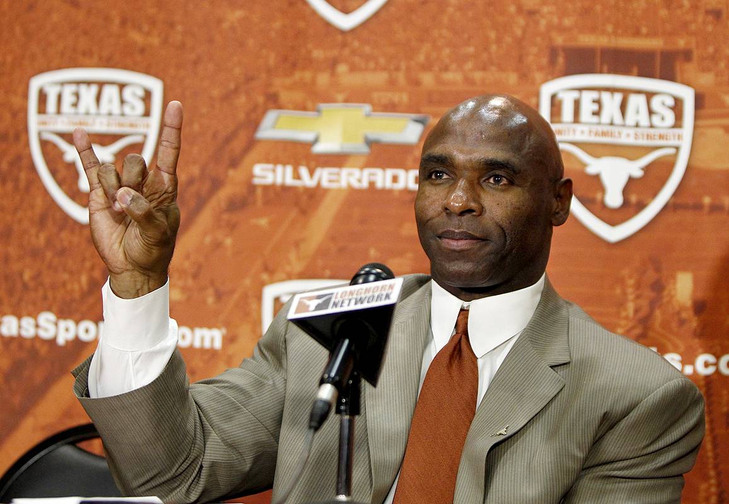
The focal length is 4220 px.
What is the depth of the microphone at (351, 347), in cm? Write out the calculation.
Opposite edges: (383, 265), (313, 431)
Real size across the view ≈ 19.2 cm
Size in the image = √((383 − 313)² + (431 − 265)²) = 180 px
Depth = focal length × real size ÷ size in the image = 4220 × 19.2 ÷ 180 = 450.1 cm
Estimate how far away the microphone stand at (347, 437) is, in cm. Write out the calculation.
Opposite edges: (352, 375), (347, 502)
Real size across the view ≈ 13.5 cm
Size in the image = √((352 − 347)² + (502 − 375)²) = 127 px
Depth = focal length × real size ÷ size in the image = 4220 × 13.5 ÷ 127 = 448.6 cm
